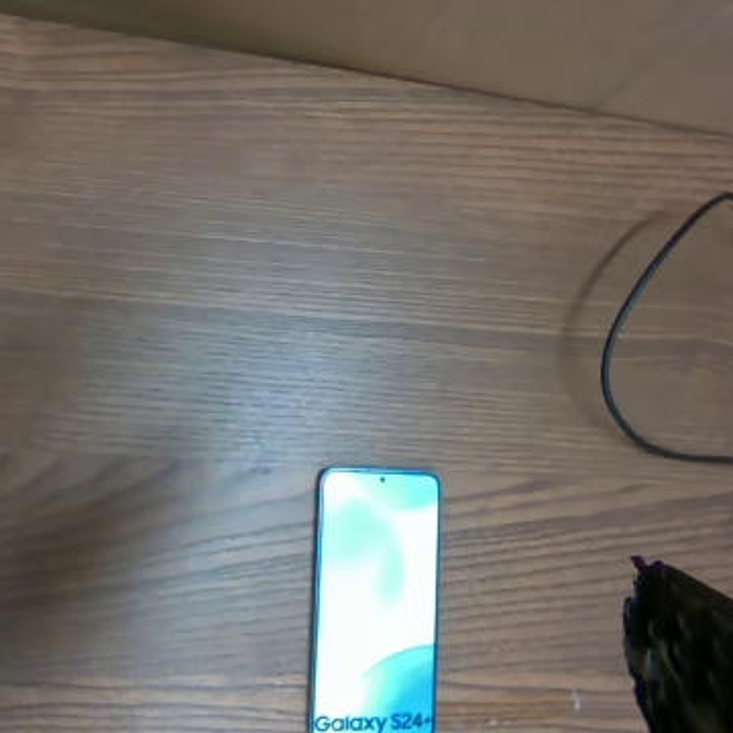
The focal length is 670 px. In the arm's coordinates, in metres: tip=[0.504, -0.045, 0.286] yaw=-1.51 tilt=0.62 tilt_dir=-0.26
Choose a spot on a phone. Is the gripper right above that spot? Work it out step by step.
Phone: pixel (379, 501)
Going straight down, the gripper lands at: (158, 488)
Offset right in the picture ≈ 0.129 m
Offset up in the picture ≈ -0.008 m
Picture right, in the arm's axes = (cos(yaw), sin(yaw)) = (cos(-1.51), sin(-1.51)) = (0.061, -0.998)
Picture up, in the arm's axes = (-sin(yaw), cos(yaw)) = (0.998, 0.061)
Move = offset right × picture right + offset up × picture up = 0.129 × (0.061, -0.998) + (-0.008) × (0.998, 0.061) = (0.000, -0.129) m
New position = tip + move = (0.504, -0.045) + (0.000, -0.129) = (0.504, -0.174) m
Distance to move = √(0.000² + (-0.129)²) = 0.129 m
Lined up (within 0.02 m)? 0.129 ≥ 0.02, so no
